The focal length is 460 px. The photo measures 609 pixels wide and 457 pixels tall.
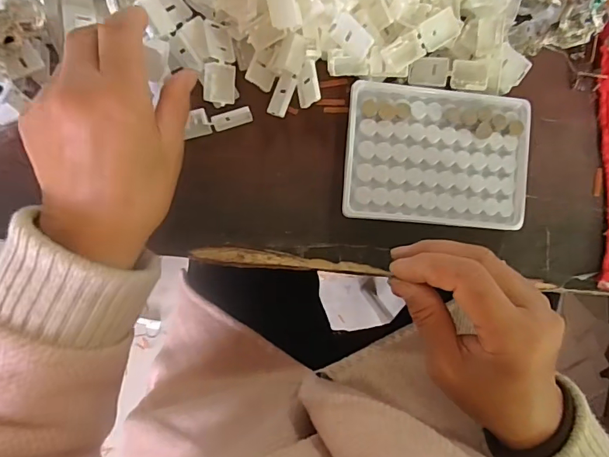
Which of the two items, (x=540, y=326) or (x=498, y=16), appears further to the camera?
(x=498, y=16)

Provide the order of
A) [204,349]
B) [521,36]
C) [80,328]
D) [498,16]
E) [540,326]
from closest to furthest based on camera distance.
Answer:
[540,326] → [80,328] → [498,16] → [521,36] → [204,349]

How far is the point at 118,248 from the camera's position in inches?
10.00

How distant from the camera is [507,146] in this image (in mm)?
323

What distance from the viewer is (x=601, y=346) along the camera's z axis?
3.383 feet

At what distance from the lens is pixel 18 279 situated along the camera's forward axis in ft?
0.786

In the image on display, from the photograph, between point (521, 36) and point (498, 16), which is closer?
point (498, 16)

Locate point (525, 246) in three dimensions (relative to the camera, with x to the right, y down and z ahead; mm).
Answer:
(171, 14, 343)

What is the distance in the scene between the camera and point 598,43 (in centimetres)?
33.9

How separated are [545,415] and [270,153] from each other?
244mm

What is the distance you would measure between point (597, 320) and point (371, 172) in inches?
39.66

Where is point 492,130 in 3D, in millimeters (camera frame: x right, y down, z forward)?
(134, -70, 319)

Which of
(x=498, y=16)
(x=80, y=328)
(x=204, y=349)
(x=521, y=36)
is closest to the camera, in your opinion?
(x=80, y=328)

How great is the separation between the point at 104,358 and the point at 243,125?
0.176 metres

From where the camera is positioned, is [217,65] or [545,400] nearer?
[545,400]

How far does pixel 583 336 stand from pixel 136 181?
116.5 cm

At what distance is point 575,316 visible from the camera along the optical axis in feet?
3.588

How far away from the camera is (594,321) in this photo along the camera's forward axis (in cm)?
105.5

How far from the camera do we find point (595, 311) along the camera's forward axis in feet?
3.443

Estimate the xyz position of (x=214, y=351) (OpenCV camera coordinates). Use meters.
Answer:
(-0.086, 0.119, 0.454)

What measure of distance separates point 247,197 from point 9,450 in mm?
196

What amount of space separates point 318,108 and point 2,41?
0.198 metres

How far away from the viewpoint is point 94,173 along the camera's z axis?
0.770 feet
